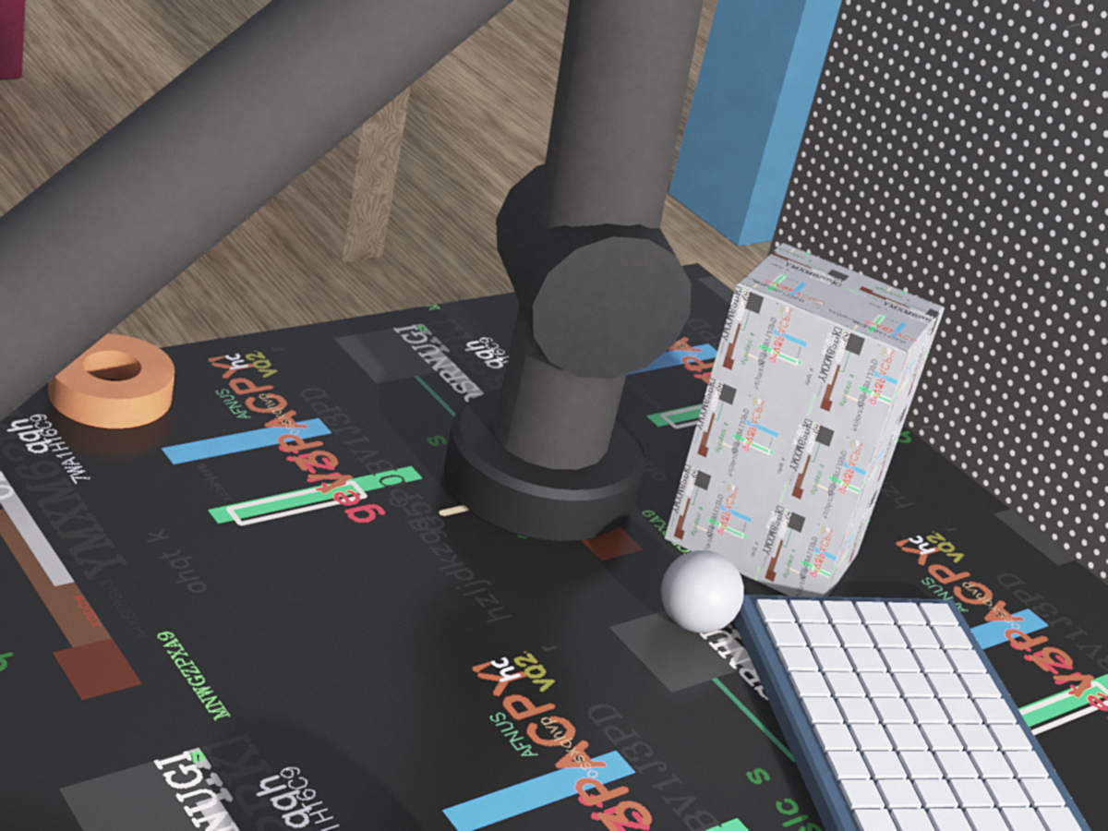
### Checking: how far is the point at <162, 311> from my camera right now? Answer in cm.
235.3 cm

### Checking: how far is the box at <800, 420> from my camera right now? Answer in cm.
95.4 cm

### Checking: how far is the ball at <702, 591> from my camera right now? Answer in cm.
93.2 cm

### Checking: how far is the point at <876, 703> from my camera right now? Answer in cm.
91.1 cm

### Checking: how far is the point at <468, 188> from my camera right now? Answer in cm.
283.7 cm

